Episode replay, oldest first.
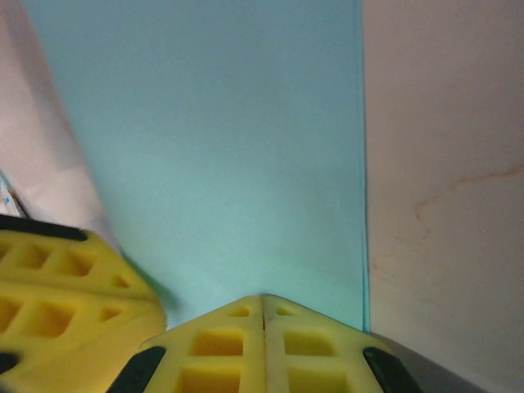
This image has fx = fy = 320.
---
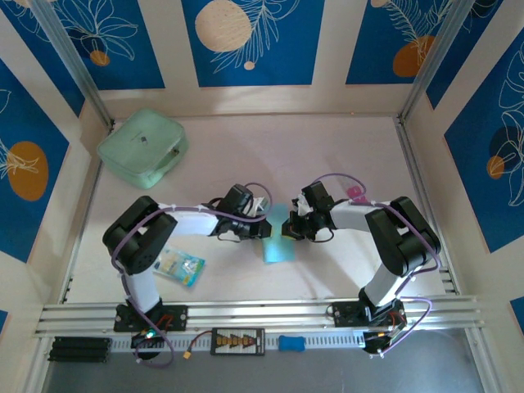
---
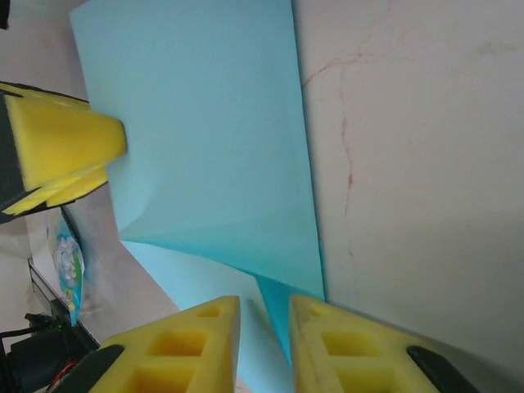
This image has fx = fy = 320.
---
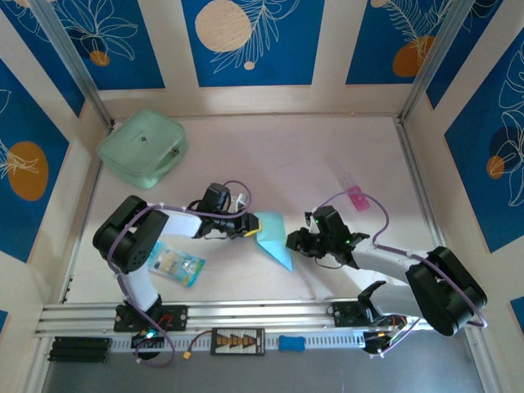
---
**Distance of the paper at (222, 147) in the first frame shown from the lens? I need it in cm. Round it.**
8 centimetres

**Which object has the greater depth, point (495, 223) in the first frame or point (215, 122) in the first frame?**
Point (215, 122) in the first frame

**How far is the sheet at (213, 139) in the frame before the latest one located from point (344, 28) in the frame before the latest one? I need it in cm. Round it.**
6 centimetres

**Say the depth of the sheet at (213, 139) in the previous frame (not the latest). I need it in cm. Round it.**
12 centimetres

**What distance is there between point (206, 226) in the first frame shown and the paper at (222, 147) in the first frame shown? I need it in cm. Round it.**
3 centimetres

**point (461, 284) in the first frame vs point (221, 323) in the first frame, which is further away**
Point (221, 323) in the first frame

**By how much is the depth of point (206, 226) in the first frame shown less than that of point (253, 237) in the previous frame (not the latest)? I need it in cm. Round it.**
2 centimetres

